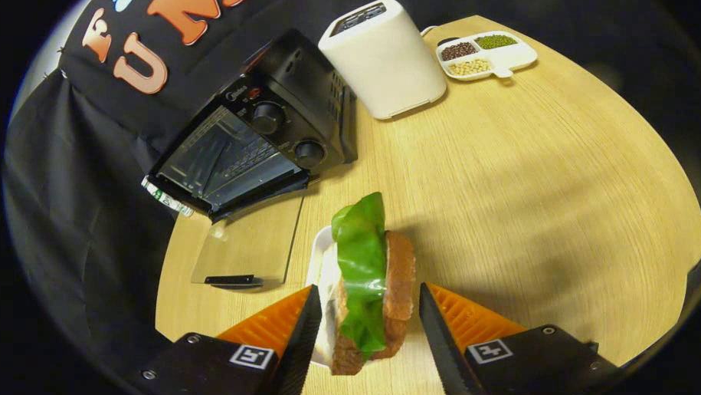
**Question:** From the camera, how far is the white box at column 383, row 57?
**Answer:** roughly 23.6 centimeters

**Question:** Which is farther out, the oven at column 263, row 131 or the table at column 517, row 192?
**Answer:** the oven

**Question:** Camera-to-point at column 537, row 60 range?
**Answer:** roughly 22.8 centimeters

